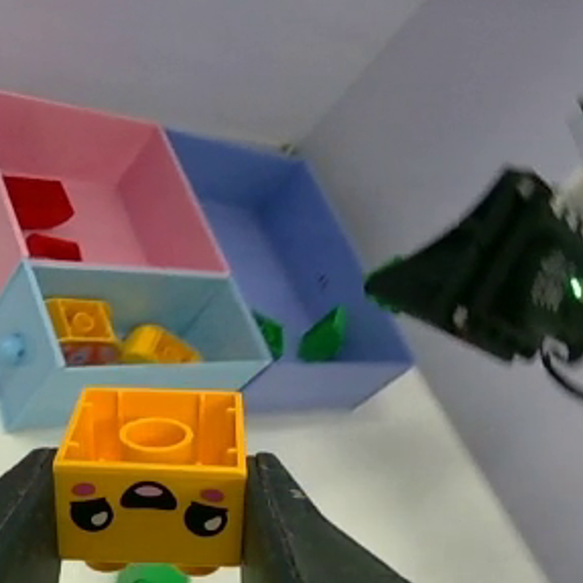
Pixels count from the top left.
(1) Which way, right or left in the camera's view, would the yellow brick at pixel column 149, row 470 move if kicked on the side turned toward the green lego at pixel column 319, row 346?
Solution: left
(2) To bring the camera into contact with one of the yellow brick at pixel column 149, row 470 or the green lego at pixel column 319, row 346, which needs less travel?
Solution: the yellow brick
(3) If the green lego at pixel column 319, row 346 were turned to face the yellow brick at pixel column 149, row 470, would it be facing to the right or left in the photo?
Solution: left
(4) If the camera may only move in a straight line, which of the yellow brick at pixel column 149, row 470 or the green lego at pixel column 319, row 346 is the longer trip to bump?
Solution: the green lego
